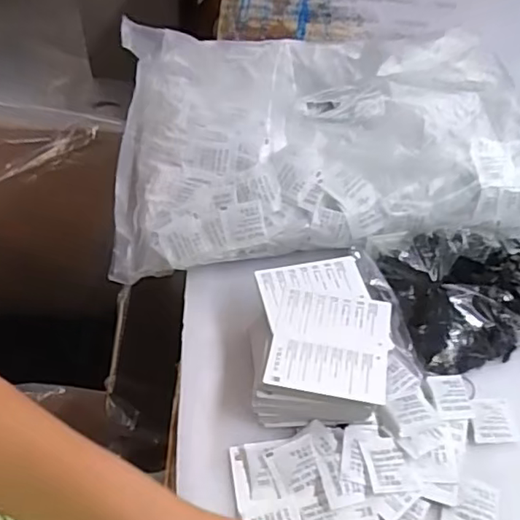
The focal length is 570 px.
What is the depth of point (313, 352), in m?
0.45
